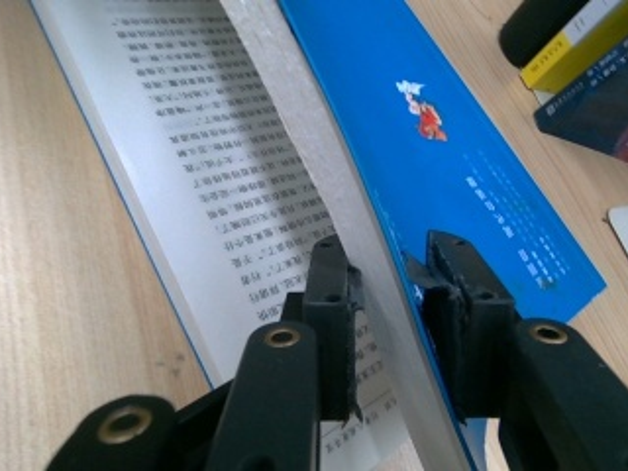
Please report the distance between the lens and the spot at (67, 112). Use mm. It's about 175mm away.
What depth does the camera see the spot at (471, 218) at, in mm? 168mm, roughly.
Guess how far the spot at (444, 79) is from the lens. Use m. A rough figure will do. Maybe 0.21m.
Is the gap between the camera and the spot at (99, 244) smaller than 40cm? yes
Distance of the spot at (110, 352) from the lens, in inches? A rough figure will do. That's 6in.
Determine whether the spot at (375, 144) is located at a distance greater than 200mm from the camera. no
